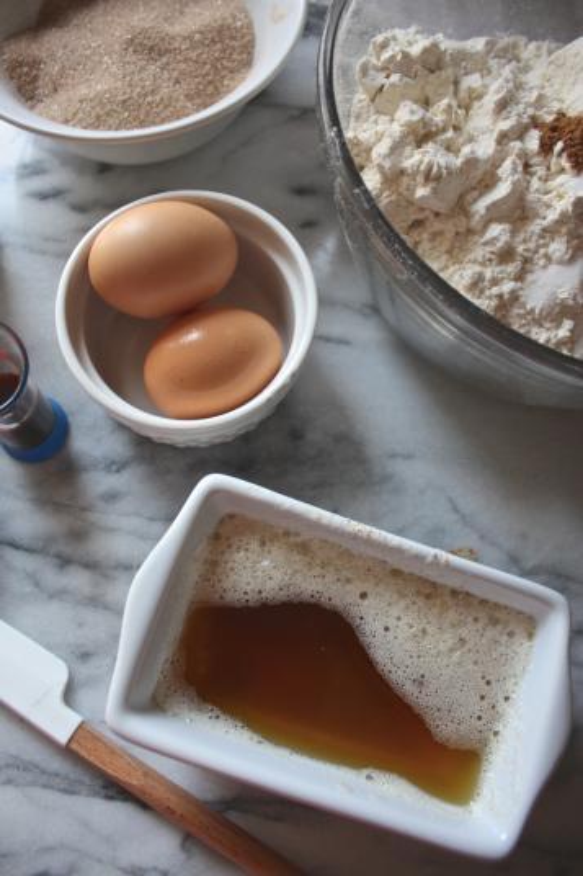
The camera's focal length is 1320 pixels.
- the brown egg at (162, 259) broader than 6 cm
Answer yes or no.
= no
